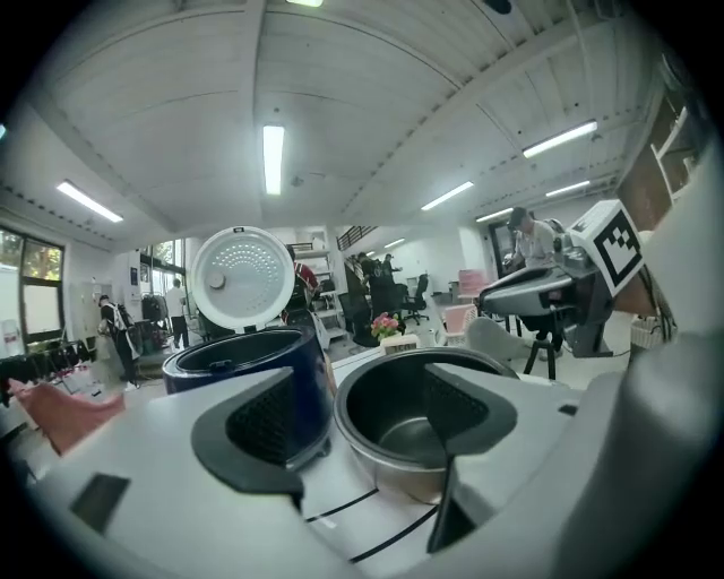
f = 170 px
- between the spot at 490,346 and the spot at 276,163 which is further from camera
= spot at 276,163
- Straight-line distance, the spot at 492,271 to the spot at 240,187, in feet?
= 21.9
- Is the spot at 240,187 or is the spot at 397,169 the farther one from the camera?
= spot at 397,169
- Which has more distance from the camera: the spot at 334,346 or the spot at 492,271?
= spot at 492,271
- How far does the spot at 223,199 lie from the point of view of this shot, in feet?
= 7.0
